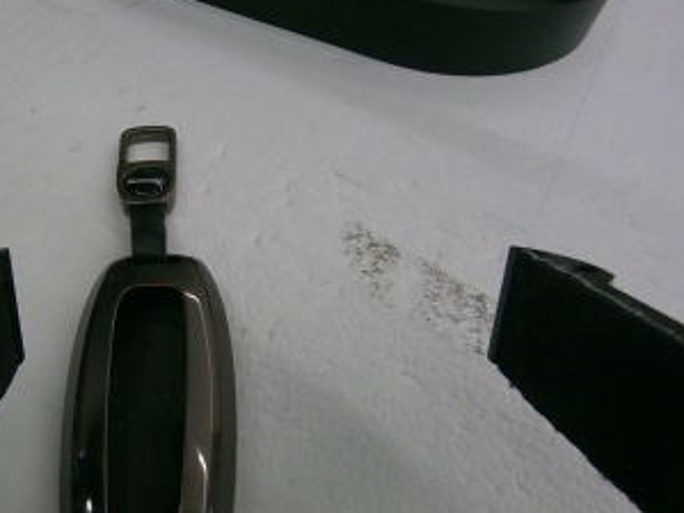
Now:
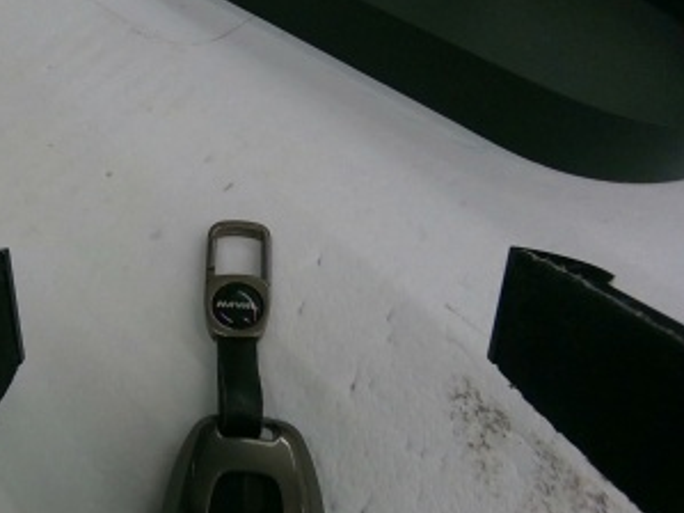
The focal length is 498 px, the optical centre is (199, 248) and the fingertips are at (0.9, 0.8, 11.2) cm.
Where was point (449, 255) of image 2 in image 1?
[338, 138]
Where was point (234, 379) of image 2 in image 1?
[143, 229]
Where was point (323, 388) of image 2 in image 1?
[230, 243]
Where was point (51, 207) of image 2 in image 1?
out of view
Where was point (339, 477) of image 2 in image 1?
[247, 308]
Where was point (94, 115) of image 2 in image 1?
[20, 69]
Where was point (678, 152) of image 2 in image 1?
[537, 43]
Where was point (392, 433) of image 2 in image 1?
[294, 271]
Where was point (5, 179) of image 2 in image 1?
out of view
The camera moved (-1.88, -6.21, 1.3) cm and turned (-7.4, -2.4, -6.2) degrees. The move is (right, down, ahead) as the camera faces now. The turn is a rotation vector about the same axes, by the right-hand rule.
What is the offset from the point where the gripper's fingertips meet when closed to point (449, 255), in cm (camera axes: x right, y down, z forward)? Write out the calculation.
Same point in image 1: (338, 138)
Lens distortion: small
Without the rotation = (338, 138) rotated by (7.4, 2.4, 6.2) degrees = (382, 84)
Parallax in y = 84 - 255 = -171 px
Pixels from centre = 84 - 248 = -164 px
Depth = (focal length * move down - pixels from centre * move ahead) / parallax = (498 * (-6.21) - (-164) * 1.3) / (-171) = (-3092.58 - (-213.2)) / (-171) = -2879.38 / (-171) = 16.8 cm
Right of the camera = (x - centre x) * depth / focal length = (449 - 199) * 16.8 / 498 = 8.4 cm
Down from the camera = (y - centre y) * depth / focal length = (255 - 248) * 16.8 / 498 = 0.2 cm
From the fingertips = (right, down, depth) - fingertips = (8.4, 0.2, 16.8) - (0.9, 0.8, 11.2) = (7.5, -0.6, 5.6) cm
Would the fingertips close on that exact spot? no
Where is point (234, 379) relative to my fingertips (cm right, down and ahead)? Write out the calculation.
Same point in image 1: (143, 229)
Lens distortion: small
Without the rotation = (143, 229) rotated by (7.4, 2.4, 6.2) degrees = (169, 159)
Parallax in y = 159 - 379 = -220 px
Pixels from centre = 159 - 248 = -89 px
Depth = (focal length * move down - pixels from centre * move ahead) / parallax = (498 * (-6.21) - (-89) * 1.3) / (-220) = (-3092.58 - (-115.7)) / (-220) = -2976.88 / (-220) = 13.5 cm
Right of the camera = (x - centre x) * depth / focal length = (234 - 199) * 13.5 / 498 = 0.9 cm
Down from the camera = (y - centre y) * depth / focal length = (379 - 248) * 13.5 / 498 = 3.6 cm
From the fingertips = (right, down, depth) - fingertips = (0.9, 3.6, 13.5) - (0.9, 0.8, 11.2) = (0.0, 2.8, 2.3) cm
Would the fingertips close on that exact spot? no
